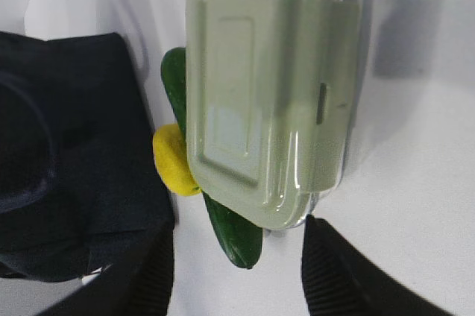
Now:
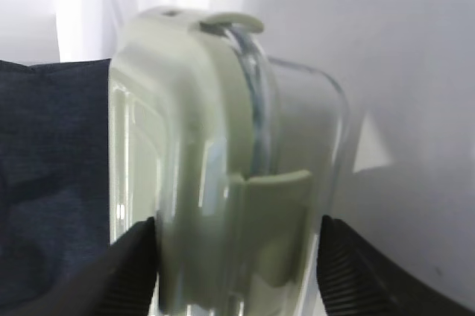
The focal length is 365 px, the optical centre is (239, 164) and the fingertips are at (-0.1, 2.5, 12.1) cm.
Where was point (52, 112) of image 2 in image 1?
[75, 72]
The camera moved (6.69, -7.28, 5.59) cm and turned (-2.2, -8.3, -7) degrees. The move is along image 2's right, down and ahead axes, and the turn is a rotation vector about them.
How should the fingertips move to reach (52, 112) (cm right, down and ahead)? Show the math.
In image 1: (75, 72)
Lens distortion: small
Corrected for the turn = (75, 72) rotated by (2.2, 8.3, 7) degrees = (146, 46)
Shift in x = 146 − 52 = 94 px
Pixels from centre = 146 − 239 = -93 px
Depth = (focal length × move right − pixels from centre × move ahead) / shift = (365 × 6.69 − (-93) × 5.59) / 94 = (2441.85 − (-519.87)) / 94 = 2961.72 / 94 = 31.5 cm
Right of the camera = (x − centre x) × depth / focal length = (52 − 239) × 31.5 / 365 = -16.1 cm
Down from the camera = (y − centre y) × depth / focal length = (112 − 164) × 31.5 / 365 = -4.5 cm
From the fingertips = (right, down, depth) − fingertips = (-16.1, -4.5, 31.5) − (-0.1, 2.5, 12.1) = (-16.0, -7.0, 19.4) cm
Would closing now pinch that exact spot? no
